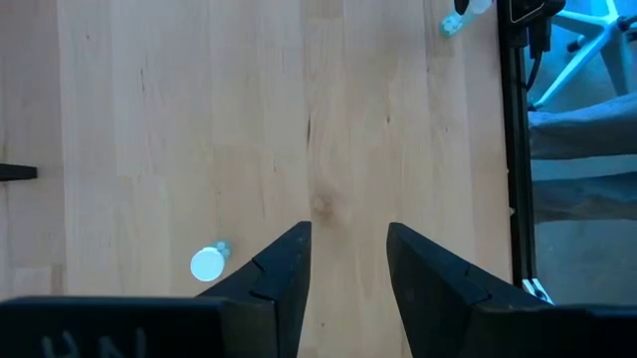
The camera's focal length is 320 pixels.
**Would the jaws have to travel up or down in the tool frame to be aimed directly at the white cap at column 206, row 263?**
down

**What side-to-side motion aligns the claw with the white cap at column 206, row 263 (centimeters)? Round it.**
left by 11 centimeters

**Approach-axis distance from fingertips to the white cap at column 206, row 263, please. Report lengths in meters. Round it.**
roughly 0.13 meters

